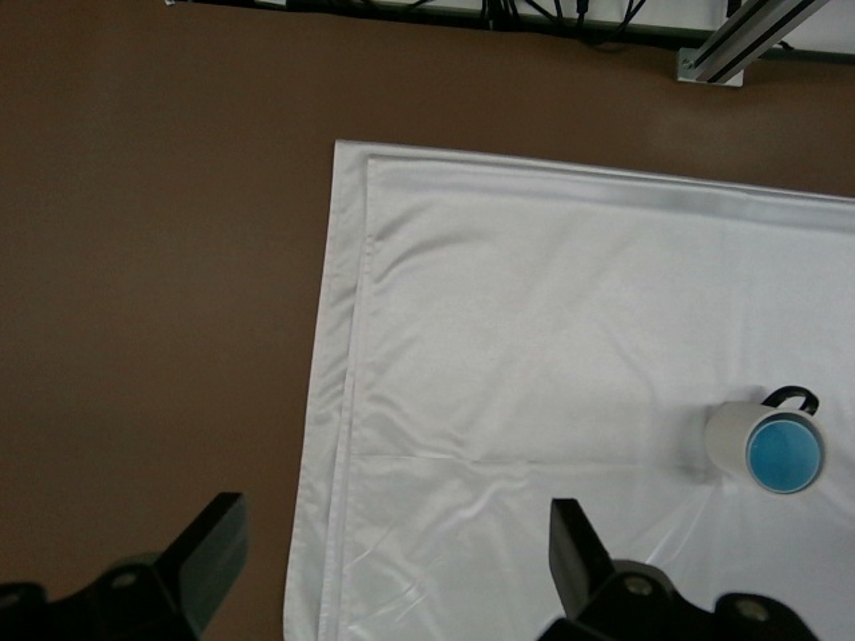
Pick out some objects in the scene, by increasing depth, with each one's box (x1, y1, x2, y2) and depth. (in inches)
- white mug: [704, 386, 826, 494]; 21.8 in
- white cloth: [285, 143, 855, 641]; 24.3 in

